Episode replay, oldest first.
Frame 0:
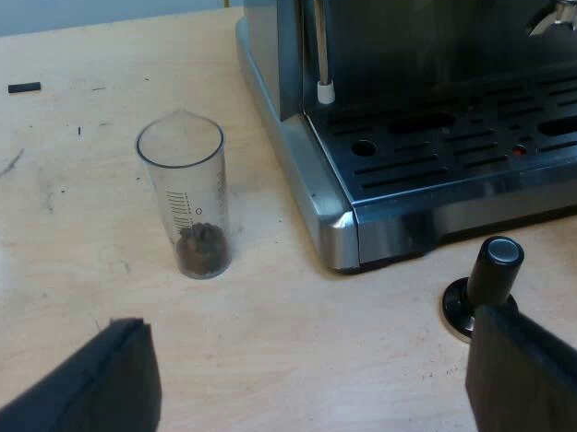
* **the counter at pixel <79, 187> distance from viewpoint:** 478 mm
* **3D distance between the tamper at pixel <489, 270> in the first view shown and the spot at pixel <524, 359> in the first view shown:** 252 mm
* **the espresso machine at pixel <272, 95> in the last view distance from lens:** 462 mm
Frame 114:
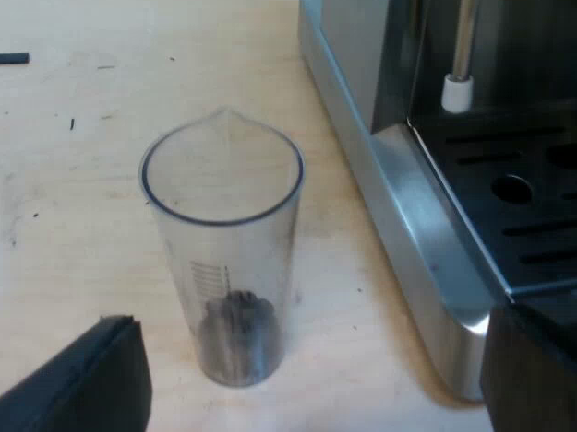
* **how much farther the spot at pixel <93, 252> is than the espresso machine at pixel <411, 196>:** 40 mm
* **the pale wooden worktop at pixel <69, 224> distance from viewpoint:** 314 mm
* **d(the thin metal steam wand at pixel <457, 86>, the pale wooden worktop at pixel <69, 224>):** 215 mm
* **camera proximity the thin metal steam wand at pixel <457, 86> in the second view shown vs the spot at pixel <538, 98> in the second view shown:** the thin metal steam wand at pixel <457, 86> in the second view shown
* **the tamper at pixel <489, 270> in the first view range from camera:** 332 mm
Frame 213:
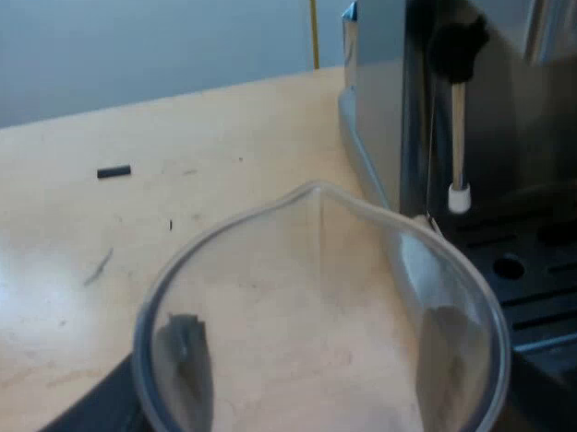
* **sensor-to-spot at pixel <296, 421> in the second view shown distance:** 237 mm
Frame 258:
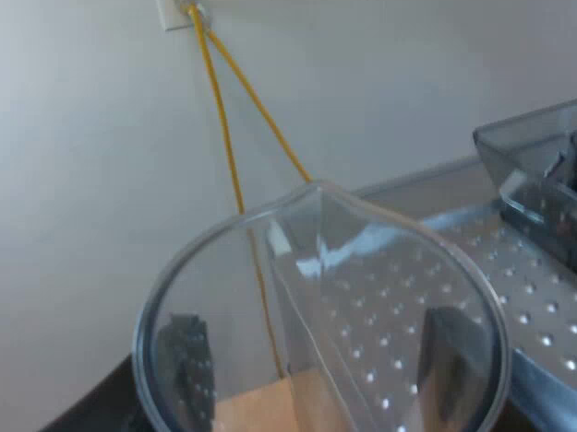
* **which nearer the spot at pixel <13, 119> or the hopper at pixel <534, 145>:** the hopper at pixel <534, 145>
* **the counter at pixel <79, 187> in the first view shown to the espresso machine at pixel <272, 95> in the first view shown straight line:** 180 mm
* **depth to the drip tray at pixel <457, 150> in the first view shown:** 419 mm
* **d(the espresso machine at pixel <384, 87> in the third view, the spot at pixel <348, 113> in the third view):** 123 mm
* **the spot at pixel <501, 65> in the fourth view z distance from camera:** 1135 mm
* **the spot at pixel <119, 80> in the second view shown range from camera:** 413 mm
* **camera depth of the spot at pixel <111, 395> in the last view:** 84 mm
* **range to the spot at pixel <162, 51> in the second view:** 442 mm
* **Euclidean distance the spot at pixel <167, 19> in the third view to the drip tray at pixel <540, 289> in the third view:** 921 mm
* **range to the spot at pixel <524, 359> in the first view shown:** 93 mm
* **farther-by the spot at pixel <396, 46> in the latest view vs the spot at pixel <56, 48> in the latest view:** 167 mm
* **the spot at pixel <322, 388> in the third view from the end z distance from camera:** 247 mm
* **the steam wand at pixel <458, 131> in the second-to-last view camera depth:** 311 mm
